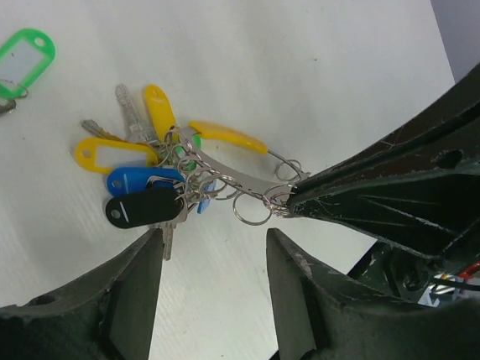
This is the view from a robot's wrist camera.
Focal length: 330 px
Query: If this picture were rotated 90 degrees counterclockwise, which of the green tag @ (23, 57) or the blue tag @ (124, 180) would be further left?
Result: the green tag
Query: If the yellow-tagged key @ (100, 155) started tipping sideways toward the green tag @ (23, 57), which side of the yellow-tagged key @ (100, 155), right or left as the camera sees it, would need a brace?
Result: left
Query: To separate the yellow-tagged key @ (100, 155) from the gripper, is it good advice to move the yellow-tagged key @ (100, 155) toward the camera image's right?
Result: no
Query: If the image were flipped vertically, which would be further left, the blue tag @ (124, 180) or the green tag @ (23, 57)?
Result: the green tag
